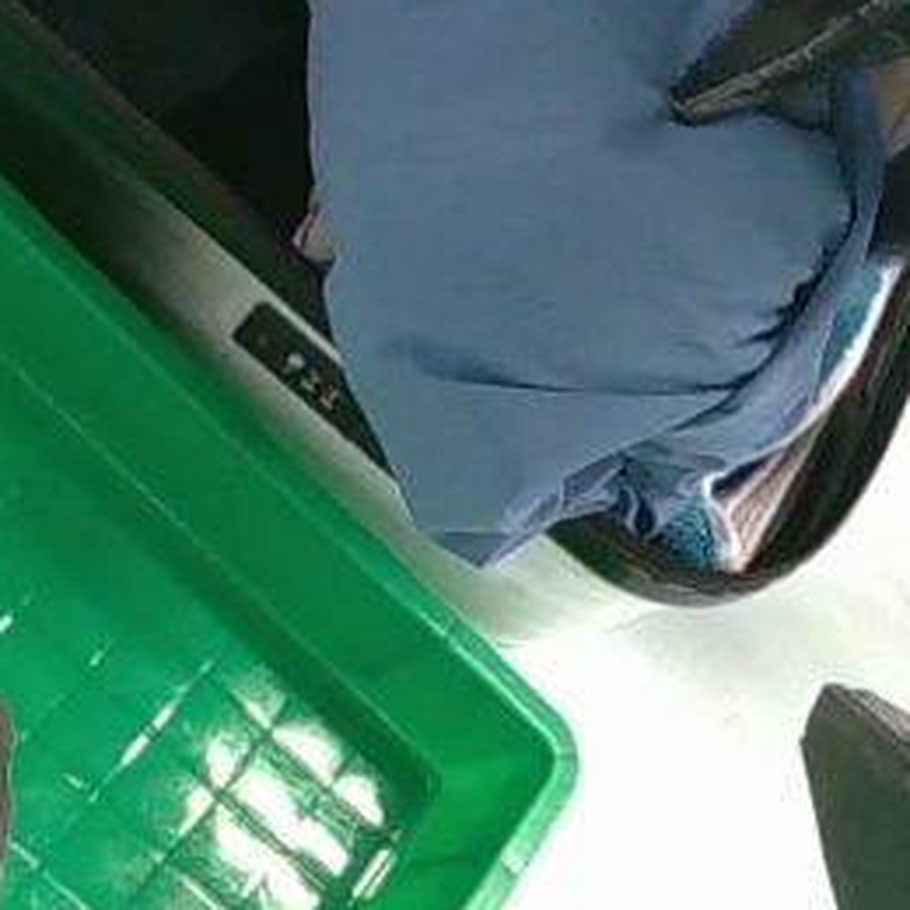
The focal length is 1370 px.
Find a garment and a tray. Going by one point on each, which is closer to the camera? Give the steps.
Garment: at (523, 208), depth ≈ 31.2 cm
Tray: at (470, 715), depth ≈ 43.0 cm
Comparison: 31.2 < 43.0
Answer: garment
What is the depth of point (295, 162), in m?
0.40
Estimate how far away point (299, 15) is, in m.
0.40
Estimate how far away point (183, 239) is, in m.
0.37
